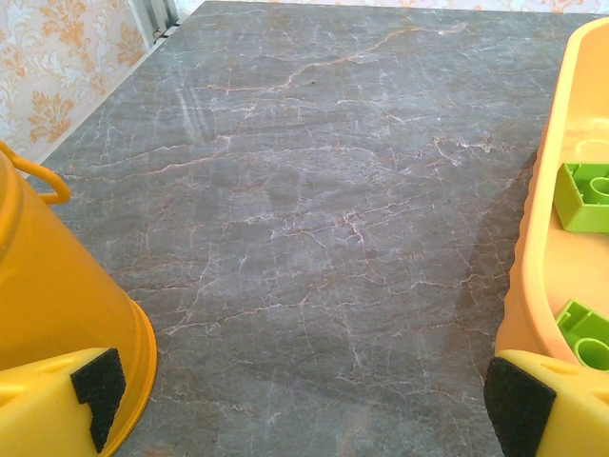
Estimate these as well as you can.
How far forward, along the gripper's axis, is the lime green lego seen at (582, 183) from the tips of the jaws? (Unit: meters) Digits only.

0.116

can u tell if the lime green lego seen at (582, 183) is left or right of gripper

right

